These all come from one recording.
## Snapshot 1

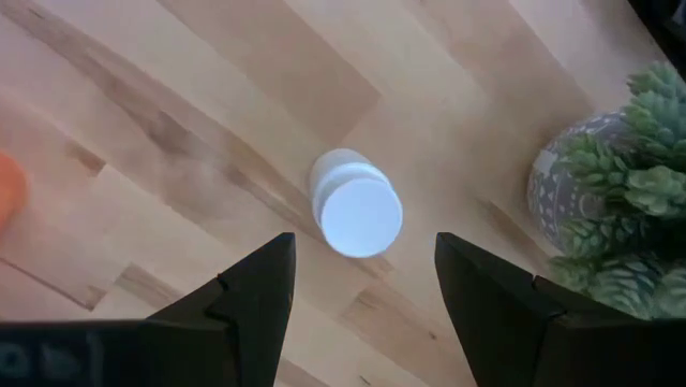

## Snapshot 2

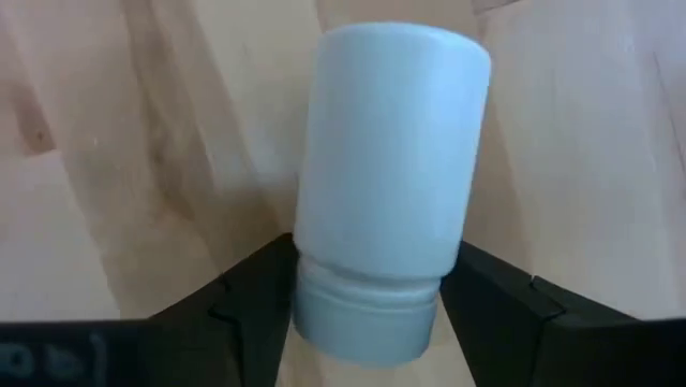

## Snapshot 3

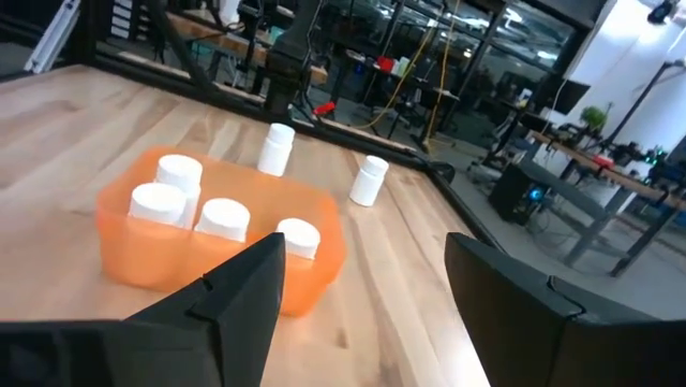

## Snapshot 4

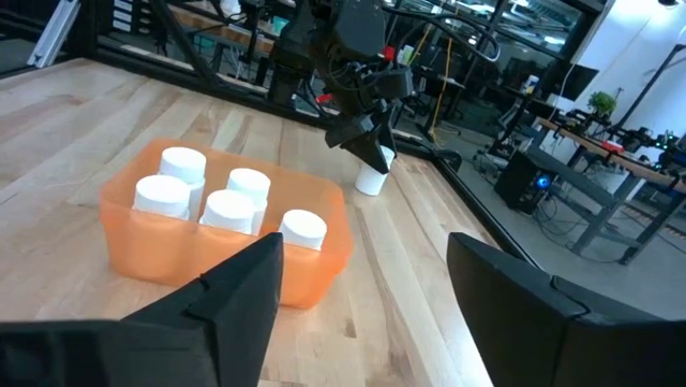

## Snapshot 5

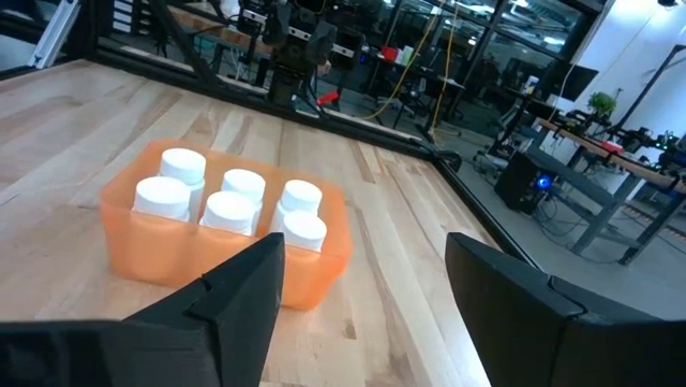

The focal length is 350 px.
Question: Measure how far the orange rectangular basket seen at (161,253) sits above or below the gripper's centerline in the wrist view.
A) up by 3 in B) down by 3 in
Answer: B)

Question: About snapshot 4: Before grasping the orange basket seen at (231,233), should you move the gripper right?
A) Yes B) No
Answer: B)

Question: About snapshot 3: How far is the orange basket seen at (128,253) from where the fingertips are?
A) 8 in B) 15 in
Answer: A)

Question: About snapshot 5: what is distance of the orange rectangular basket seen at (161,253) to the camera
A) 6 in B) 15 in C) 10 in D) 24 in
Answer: C)

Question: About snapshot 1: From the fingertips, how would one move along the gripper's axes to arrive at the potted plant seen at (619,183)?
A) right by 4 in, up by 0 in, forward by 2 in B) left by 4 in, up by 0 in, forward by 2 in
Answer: A)

